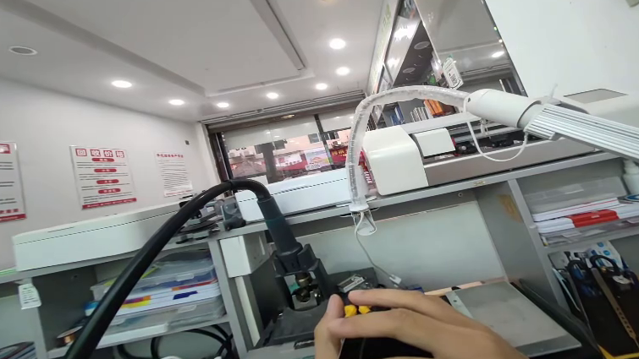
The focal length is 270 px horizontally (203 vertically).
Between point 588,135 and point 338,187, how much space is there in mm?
371

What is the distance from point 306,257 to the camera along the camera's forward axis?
49.1cm

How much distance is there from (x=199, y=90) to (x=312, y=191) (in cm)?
367.4

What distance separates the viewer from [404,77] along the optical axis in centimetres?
176.3

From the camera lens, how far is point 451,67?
3.093 feet

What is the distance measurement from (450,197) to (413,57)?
1348 mm

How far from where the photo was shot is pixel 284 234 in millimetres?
486

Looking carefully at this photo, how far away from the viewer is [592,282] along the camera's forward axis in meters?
0.40

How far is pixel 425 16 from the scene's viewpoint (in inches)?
37.96

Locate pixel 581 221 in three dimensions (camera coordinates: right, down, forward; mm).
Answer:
(447, 99, 423)

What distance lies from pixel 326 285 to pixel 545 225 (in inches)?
15.71

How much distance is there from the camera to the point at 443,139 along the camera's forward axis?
456 mm

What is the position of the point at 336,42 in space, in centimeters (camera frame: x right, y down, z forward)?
(15.3, -179.5, 244.9)

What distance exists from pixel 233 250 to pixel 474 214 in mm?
526

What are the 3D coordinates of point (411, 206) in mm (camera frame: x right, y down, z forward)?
(223, 88, 651)

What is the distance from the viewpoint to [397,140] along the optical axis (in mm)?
459

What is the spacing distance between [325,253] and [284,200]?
299 millimetres

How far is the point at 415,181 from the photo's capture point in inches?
17.81
